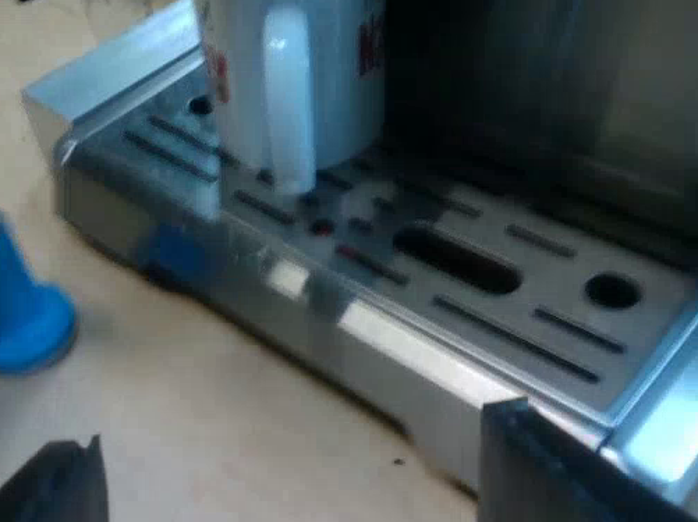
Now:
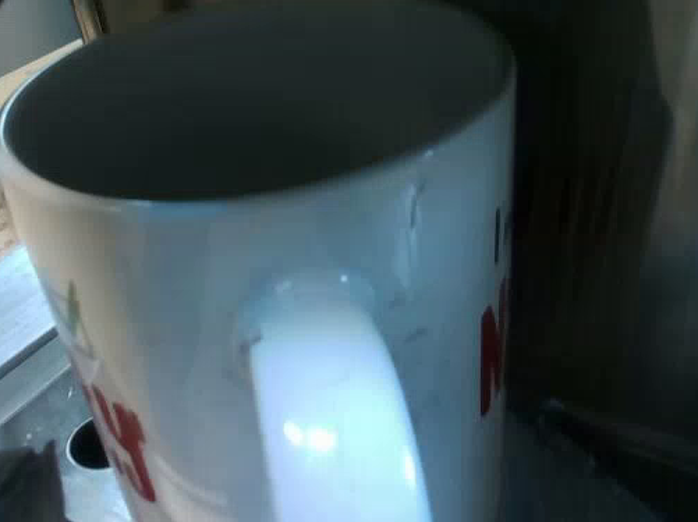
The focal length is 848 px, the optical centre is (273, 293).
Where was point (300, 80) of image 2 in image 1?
out of view
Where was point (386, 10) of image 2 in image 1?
out of view
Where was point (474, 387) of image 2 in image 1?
[340, 66]
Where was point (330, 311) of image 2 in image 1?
[275, 18]
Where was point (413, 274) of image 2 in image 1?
[309, 11]
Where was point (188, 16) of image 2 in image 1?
out of view
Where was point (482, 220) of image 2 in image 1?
out of view
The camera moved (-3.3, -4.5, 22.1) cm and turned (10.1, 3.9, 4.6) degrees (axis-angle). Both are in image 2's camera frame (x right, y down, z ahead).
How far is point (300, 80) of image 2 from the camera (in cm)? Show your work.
Same point in image 1: out of view, so can't triangulate
Estimated depth ≈ 15.7 cm
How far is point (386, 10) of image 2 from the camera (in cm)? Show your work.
Same point in image 1: out of view, so can't triangulate
Estimated depth ≈ 14.5 cm
